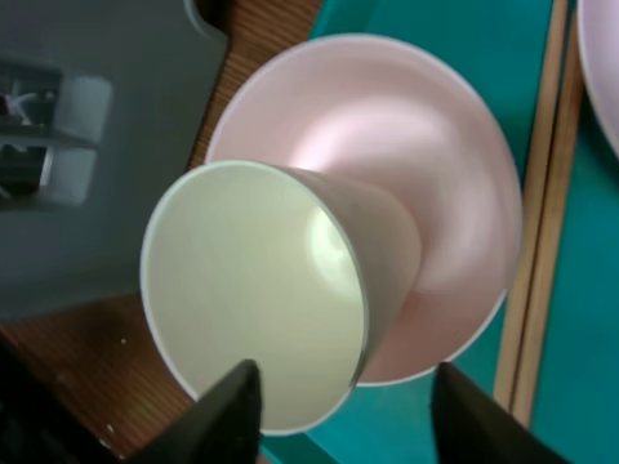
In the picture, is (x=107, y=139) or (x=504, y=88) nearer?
(x=504, y=88)

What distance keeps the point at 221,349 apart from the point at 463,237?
9.5 cm

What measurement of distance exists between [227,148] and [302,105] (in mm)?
35

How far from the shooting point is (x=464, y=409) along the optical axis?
6.8 centimetres

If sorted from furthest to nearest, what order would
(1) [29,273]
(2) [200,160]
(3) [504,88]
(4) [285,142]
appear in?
1. (2) [200,160]
2. (1) [29,273]
3. (4) [285,142]
4. (3) [504,88]

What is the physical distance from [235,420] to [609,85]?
5.74 inches

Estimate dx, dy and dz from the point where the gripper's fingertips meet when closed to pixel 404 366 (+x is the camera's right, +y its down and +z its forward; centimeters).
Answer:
(2.5, 1.3, 5.0)

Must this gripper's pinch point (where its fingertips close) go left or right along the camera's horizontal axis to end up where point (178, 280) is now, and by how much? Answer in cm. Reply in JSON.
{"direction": "left", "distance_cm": 4.8}

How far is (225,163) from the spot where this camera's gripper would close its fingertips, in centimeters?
6.4

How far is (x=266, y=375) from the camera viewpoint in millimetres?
129

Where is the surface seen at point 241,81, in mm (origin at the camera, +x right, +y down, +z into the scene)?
(-34, -76, 214)

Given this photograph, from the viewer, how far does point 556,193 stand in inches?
5.81

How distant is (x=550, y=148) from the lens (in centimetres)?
14.8

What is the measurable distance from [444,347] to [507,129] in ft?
0.287

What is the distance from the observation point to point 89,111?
7.29 inches

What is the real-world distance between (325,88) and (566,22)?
9.0cm

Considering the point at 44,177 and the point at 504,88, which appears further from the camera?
the point at 44,177

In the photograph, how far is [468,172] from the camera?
149 mm

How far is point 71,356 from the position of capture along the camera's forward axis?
0.315 meters

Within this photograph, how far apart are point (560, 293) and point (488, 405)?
0.364ft

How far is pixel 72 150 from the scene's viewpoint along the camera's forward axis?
0.618 ft

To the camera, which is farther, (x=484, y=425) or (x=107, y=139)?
(x=107, y=139)

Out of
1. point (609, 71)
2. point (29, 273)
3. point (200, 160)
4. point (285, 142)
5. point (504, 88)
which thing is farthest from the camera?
point (200, 160)

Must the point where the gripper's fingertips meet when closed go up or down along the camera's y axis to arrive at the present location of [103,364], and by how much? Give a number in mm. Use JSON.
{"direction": "down", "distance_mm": 56}

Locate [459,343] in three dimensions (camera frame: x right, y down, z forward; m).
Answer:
(0.049, 0.037, 0.133)

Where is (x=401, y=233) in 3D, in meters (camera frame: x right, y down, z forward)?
(0.032, 0.001, 0.143)

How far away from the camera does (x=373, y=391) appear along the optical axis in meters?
0.201
